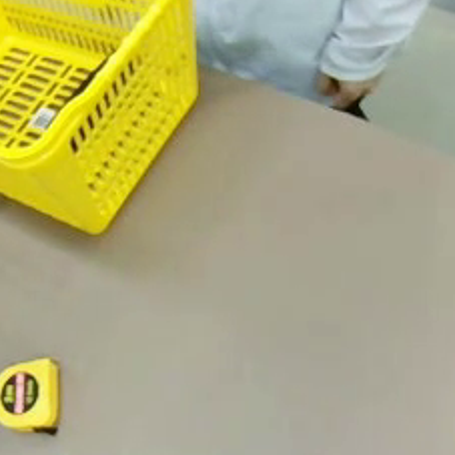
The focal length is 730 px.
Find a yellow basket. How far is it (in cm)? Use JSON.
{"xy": [17, 43], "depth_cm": 82.8}
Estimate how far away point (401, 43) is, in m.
0.84
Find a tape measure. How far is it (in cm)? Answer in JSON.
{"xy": [25, 389], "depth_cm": 62.6}
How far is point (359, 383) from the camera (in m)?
0.57
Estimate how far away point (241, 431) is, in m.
0.58
